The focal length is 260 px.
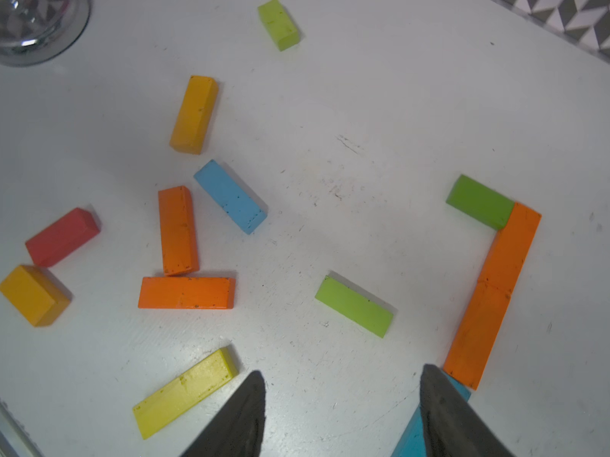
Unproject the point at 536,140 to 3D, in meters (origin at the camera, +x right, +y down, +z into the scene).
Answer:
(0.274, -0.098, 0.289)

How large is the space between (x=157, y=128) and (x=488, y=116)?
15.83 inches

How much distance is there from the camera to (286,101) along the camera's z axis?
1.064 ft

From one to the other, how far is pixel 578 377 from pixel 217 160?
42.1 centimetres

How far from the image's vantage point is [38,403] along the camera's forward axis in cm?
25.0

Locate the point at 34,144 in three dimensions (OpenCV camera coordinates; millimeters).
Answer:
(-321, -93, 328)

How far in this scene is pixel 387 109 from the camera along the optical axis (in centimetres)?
31.3

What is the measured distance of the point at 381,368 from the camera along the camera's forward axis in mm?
236

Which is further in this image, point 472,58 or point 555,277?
point 472,58

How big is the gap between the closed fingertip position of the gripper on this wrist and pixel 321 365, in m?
0.163

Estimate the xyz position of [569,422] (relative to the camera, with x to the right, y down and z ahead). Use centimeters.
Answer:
(23.9, 16.4, 21.2)

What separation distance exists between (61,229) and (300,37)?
353 mm

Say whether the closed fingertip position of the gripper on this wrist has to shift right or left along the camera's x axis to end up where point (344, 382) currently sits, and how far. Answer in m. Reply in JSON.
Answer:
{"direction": "right", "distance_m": 0.027}

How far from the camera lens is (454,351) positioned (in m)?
0.224

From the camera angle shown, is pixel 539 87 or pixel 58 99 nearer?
pixel 539 87

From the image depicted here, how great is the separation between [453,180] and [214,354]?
0.990 feet

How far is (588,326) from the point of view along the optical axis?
0.761ft

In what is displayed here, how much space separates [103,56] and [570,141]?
1.957 ft

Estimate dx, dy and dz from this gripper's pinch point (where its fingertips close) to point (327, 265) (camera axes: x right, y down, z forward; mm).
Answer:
(15, -17, 173)

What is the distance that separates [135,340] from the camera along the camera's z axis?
0.259 meters

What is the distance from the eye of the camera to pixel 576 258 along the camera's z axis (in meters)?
0.250

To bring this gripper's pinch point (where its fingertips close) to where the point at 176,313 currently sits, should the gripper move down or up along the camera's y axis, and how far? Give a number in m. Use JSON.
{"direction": "down", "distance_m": 0.027}

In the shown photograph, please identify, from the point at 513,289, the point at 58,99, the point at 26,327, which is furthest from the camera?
the point at 58,99

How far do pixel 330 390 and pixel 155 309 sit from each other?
0.188m

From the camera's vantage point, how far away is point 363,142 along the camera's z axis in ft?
0.992

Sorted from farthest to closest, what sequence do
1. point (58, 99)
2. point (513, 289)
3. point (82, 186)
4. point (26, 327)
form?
point (58, 99)
point (82, 186)
point (26, 327)
point (513, 289)

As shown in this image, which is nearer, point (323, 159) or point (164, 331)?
point (164, 331)
